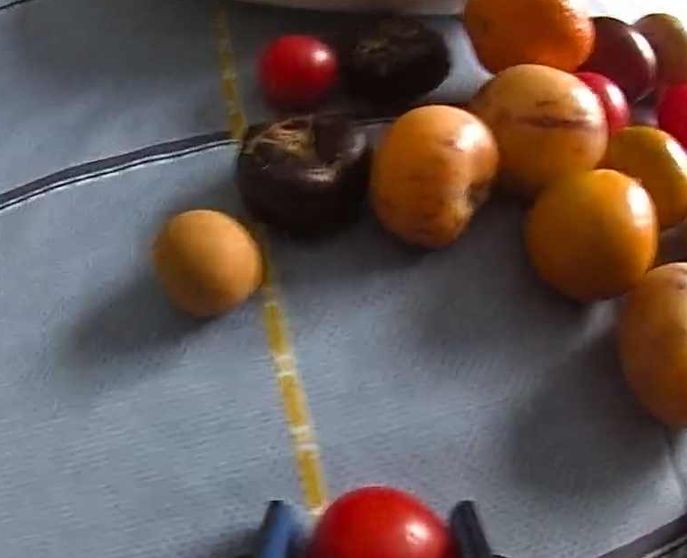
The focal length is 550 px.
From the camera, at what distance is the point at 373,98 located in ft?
0.63

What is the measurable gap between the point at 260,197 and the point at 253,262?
2.1 centimetres

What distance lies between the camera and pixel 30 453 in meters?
0.12

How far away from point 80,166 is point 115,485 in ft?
0.37

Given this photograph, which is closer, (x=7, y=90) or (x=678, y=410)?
(x=678, y=410)

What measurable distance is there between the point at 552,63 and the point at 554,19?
0.02 metres

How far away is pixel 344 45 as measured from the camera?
0.19 m

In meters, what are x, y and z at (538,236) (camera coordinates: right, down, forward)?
(0.053, -0.013, 0.145)

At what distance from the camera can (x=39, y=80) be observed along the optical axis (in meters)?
0.20

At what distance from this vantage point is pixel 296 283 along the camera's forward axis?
154mm

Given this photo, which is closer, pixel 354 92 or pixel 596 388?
pixel 596 388

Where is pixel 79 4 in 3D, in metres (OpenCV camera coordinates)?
(-0.135, -0.149, 0.238)

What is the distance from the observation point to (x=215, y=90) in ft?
0.65

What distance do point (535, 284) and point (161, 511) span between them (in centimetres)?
12.2

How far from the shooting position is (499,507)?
12.4 cm

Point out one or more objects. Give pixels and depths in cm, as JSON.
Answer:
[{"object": "red tomato", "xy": [380, 555], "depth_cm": 9.4}, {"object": "tablecloth", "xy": [20, 376], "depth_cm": 13.5}]

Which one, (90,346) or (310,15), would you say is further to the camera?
(310,15)

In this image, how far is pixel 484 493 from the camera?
12.6cm
